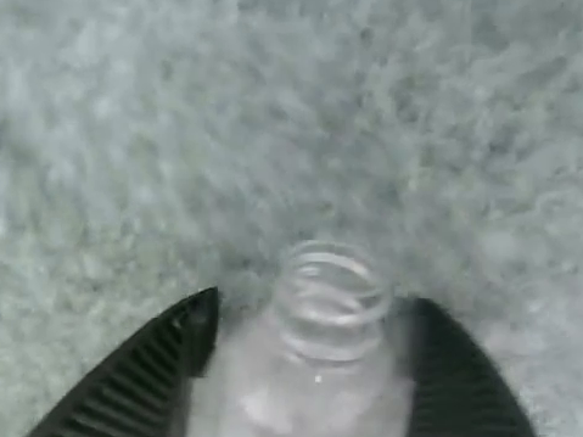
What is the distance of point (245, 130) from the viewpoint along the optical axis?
0.110 m

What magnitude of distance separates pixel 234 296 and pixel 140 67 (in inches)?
2.04

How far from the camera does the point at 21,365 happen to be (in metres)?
0.134

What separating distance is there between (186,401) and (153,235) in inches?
1.44

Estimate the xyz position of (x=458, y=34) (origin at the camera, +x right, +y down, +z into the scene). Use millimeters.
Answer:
(31, -34, 103)

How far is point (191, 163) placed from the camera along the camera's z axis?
11.3 cm

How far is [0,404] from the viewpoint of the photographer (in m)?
0.138

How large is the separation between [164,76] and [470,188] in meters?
0.065

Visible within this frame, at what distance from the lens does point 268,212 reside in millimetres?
117

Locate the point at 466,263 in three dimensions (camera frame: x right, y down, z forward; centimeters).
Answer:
(3.8, 1.0, 12.1)

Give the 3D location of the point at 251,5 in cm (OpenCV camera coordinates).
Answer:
(-0.7, -3.9, 10.1)

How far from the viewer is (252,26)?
0.102 metres

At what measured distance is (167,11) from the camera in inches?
4.00

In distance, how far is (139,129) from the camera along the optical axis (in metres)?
0.110

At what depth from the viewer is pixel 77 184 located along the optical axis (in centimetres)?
11.5

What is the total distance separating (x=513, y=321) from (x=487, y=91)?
0.175 ft

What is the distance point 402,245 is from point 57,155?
0.245 ft

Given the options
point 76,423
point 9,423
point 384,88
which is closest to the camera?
point 76,423

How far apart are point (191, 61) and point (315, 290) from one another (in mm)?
53

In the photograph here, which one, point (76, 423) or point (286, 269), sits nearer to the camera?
point (76, 423)

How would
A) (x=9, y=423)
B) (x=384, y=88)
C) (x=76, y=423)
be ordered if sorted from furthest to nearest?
(x=9, y=423) > (x=384, y=88) > (x=76, y=423)

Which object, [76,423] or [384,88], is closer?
[76,423]
